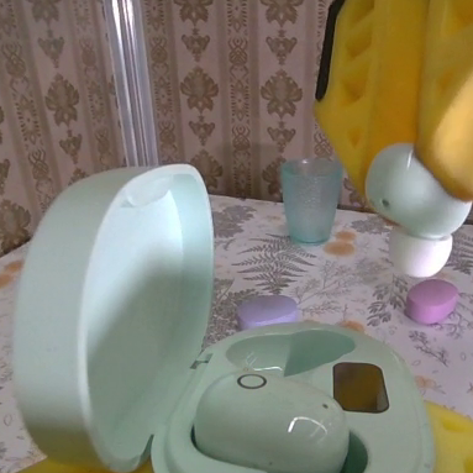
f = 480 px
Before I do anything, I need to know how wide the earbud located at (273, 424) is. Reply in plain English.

The earbud located at (273, 424) measures 1.3 cm across.

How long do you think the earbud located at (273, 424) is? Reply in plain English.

Based on the photo, the length of the earbud located at (273, 424) is estimated at 2.1 cm.

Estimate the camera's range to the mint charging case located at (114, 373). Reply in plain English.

The camera is separated from the mint charging case located at (114, 373) by 6.7 cm.

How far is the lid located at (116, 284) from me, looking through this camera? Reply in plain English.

From the lens, the lid located at (116, 284) is about 7.0 cm away.

